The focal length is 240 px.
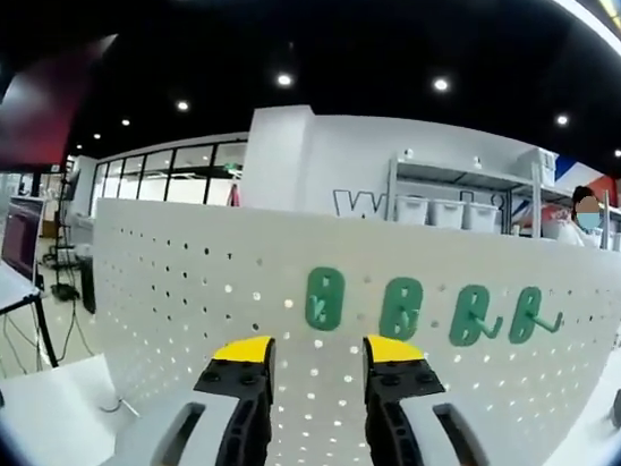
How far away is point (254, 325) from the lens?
0.173m

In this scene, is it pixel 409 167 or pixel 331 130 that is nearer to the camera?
pixel 409 167

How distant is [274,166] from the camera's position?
2542mm

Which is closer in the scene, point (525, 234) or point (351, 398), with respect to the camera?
point (351, 398)

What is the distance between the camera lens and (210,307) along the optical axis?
0.185 m

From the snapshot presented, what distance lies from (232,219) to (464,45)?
2.585m

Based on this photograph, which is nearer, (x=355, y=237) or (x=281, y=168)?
(x=355, y=237)

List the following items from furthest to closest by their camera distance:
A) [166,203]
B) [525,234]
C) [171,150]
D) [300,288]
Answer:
[171,150], [525,234], [166,203], [300,288]

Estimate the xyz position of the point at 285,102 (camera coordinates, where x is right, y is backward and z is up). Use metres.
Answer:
(-0.359, -2.901, 1.764)

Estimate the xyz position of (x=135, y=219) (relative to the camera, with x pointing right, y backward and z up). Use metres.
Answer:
(-0.199, -0.219, 0.014)

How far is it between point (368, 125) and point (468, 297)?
2815mm

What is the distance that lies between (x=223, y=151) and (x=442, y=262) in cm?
401.7

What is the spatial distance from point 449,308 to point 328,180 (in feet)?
8.518

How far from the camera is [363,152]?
2.558 m

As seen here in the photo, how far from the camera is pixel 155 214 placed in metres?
0.207

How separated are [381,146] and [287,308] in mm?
2687

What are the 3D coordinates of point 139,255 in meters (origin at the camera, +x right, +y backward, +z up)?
(-0.189, -0.216, -0.026)

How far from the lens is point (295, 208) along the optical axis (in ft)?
8.234

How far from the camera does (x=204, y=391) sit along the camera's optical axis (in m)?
0.066

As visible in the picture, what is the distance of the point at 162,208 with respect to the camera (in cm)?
20.3

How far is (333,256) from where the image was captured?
0.513ft

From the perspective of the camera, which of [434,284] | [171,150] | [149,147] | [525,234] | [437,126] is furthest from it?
[149,147]

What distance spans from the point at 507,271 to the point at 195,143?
4.617 m
